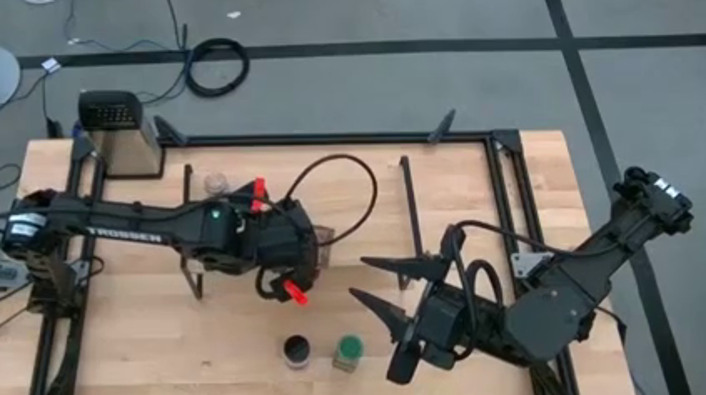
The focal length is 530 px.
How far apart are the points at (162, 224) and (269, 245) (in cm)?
13.6
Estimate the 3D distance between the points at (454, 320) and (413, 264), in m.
0.090
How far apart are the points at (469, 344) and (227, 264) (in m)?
0.300
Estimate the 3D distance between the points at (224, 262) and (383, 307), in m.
0.203
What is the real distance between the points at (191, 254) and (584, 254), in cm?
46.1
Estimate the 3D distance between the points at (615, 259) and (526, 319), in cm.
18.6
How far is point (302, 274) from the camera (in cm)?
80.3
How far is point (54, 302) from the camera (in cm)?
91.1
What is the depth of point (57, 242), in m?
0.671
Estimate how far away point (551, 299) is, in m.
0.491
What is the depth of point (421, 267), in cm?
57.0
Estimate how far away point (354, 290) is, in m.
0.614
